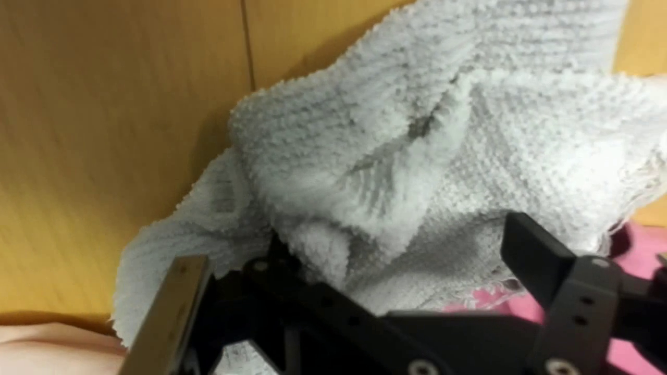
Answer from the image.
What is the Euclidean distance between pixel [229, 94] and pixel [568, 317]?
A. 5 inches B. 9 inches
A.
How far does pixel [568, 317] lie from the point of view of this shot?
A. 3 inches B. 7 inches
A.
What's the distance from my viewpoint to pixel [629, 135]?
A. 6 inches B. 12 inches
A.
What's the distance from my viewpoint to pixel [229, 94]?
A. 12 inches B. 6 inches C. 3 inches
B.
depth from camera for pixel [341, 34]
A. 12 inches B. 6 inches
B.
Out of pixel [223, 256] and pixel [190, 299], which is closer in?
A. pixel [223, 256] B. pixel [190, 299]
B.
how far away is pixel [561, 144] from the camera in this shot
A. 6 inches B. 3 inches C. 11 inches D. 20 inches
A.
